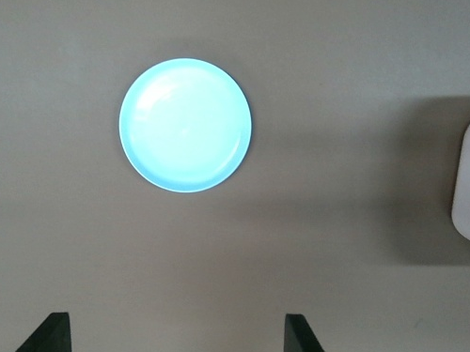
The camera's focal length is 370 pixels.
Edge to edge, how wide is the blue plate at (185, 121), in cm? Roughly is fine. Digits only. 19
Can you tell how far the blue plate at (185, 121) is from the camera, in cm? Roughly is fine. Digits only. 52
